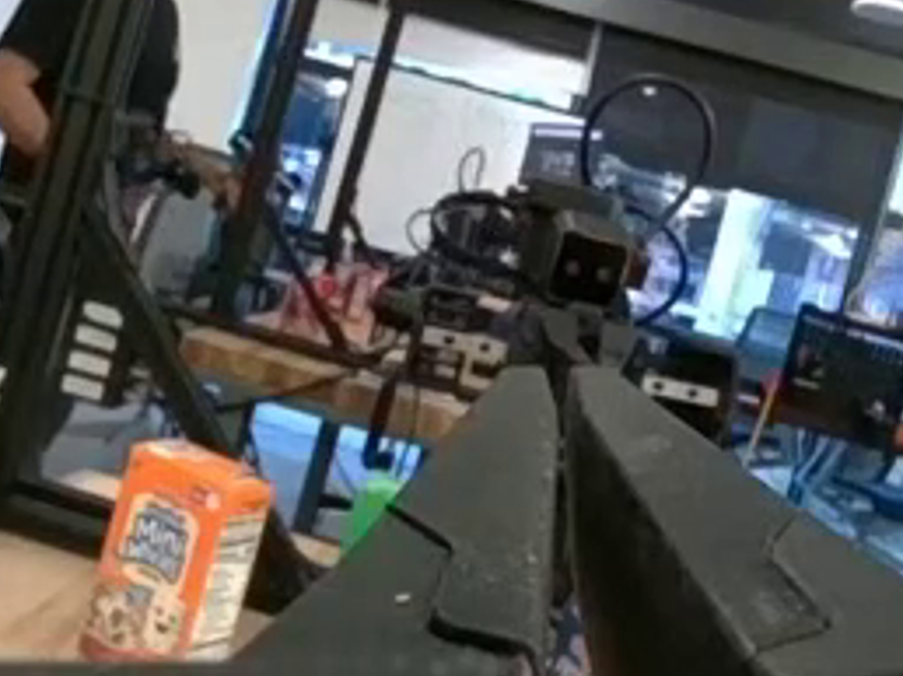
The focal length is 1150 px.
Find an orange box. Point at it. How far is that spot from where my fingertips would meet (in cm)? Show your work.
Where the fingertips would meet: at (590, 431), depth ≈ 10.9 cm
Orange box: at (194, 499), depth ≈ 60.7 cm
Forward = object depth - fingertip depth = 60.7 - 10.9 = 49.8 cm
Right of the fingertips ≈ -16.1 cm
Down from the fingertips ≈ 12.1 cm
Distance = √(forward² + right² + down²) = √(49.8² + (-16.1)² + 12.1²) = 53.7 cm
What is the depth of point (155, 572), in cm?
61.2
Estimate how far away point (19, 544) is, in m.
0.765
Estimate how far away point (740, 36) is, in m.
4.687
